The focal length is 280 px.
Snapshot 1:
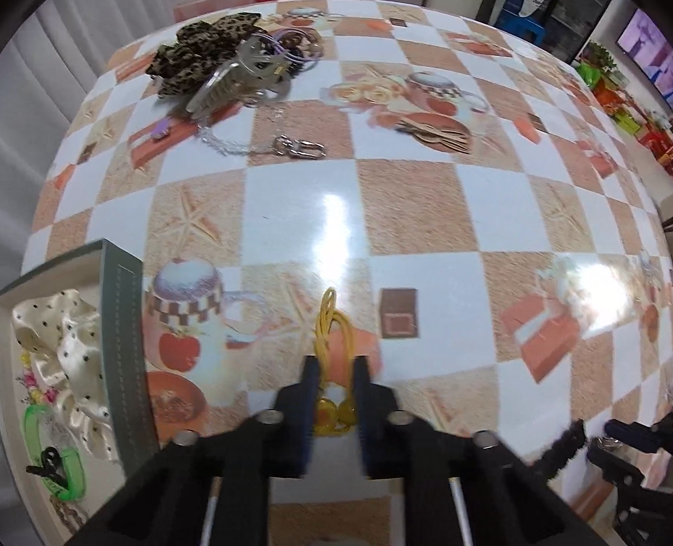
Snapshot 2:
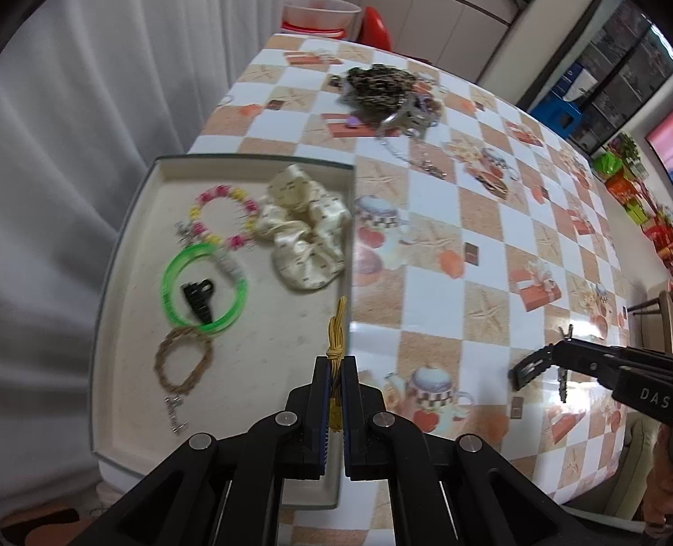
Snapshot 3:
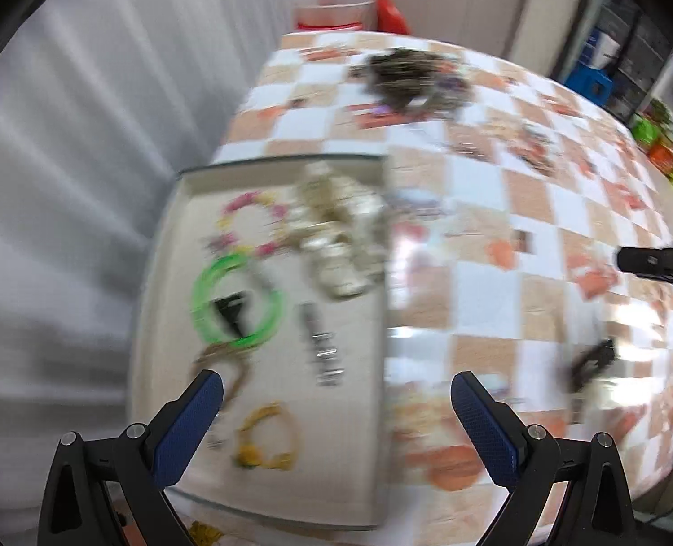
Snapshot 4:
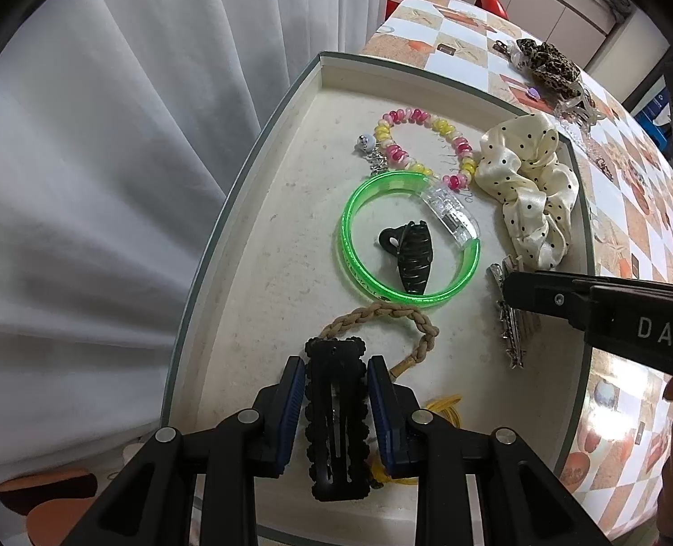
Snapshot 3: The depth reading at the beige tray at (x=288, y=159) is 236 mm.
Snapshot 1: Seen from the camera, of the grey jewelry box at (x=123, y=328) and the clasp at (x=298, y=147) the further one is the clasp.
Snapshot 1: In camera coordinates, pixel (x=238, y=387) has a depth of 122 mm.
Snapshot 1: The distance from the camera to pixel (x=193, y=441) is 61 mm.
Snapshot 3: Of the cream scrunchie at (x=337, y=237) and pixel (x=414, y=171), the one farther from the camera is pixel (x=414, y=171).
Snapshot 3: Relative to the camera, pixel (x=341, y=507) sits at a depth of 155 mm.
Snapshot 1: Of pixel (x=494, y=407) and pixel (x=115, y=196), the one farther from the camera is pixel (x=115, y=196).
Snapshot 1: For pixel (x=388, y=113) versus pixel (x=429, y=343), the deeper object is pixel (x=388, y=113).
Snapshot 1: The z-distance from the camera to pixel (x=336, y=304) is 135 mm.
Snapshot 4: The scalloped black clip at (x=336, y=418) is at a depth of 114 mm.
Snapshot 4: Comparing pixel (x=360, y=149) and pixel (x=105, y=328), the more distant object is pixel (x=105, y=328).
